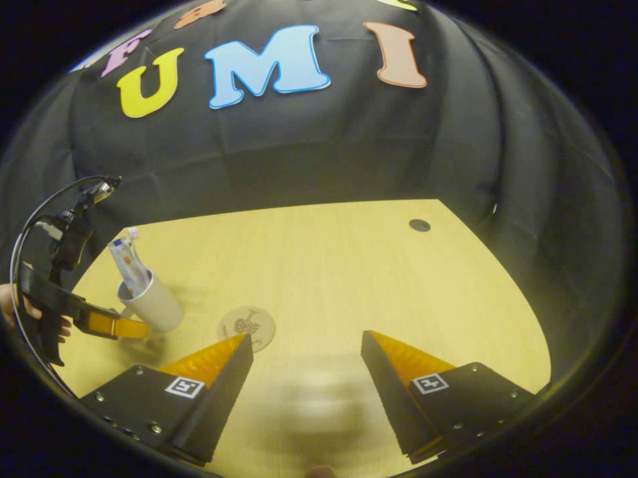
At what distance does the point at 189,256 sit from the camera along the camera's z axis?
0.448m

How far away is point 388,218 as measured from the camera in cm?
53.3

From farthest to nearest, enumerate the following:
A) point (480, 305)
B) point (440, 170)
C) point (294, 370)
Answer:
point (440, 170) > point (480, 305) > point (294, 370)

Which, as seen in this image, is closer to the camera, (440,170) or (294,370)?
(294,370)

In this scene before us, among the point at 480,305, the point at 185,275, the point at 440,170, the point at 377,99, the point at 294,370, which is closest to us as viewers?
the point at 294,370

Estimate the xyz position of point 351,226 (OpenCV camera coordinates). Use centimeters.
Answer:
(7.9, -3.6, 51.2)

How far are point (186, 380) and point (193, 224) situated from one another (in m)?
0.636

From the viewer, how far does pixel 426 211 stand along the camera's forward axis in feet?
1.817

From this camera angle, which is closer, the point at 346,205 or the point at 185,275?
the point at 185,275

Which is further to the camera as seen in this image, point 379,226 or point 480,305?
point 379,226

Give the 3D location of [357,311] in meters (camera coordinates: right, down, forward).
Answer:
(0.061, 0.126, 0.306)

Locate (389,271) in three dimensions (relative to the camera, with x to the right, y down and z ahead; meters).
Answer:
(0.130, 0.068, 0.372)

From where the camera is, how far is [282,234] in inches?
19.95

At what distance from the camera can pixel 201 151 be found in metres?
0.565

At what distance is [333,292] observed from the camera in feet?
1.130

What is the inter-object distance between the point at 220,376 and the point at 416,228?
0.510 metres

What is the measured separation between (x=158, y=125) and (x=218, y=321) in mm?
744

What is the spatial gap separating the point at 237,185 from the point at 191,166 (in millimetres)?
192

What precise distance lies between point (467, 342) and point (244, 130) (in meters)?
0.765

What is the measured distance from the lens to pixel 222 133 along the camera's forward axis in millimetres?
533

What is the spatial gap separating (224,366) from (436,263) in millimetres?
409

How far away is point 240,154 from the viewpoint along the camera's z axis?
57.9 cm

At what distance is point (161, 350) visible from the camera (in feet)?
0.750
